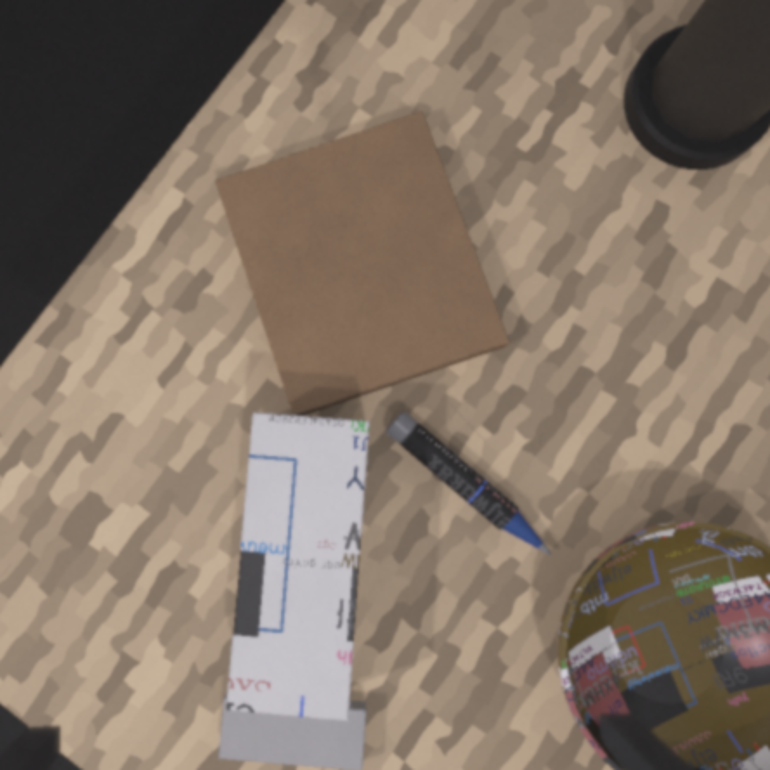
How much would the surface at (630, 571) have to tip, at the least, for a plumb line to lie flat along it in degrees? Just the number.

57

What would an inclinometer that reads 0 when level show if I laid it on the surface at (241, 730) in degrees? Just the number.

0

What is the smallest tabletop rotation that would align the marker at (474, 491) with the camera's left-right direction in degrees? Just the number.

40

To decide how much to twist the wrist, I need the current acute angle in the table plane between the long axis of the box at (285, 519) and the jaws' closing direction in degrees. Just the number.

84

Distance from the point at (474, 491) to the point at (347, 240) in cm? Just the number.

17

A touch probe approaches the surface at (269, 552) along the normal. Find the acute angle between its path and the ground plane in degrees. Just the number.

90

